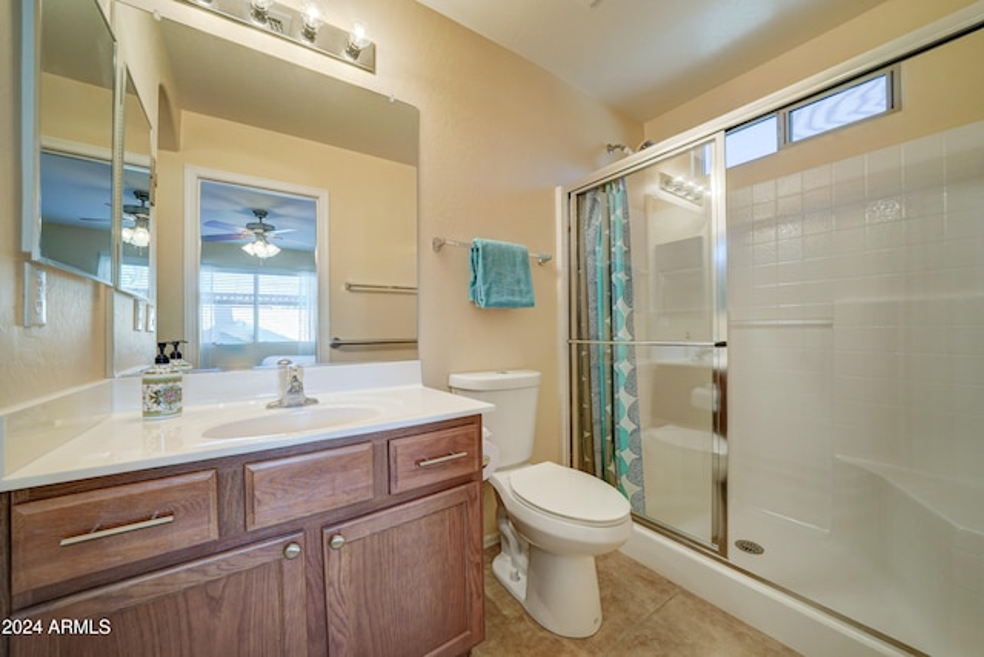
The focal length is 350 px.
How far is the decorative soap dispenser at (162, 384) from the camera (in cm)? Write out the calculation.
Edge pixels: (162, 342), (162, 418)
Physical span ~ 20.6 cm
Span in pixels = 418 - 342 = 76 px
Distance from the camera = focal length * physical span / span in pixels = 350 * 20.6 / 76 = 94.9 cm
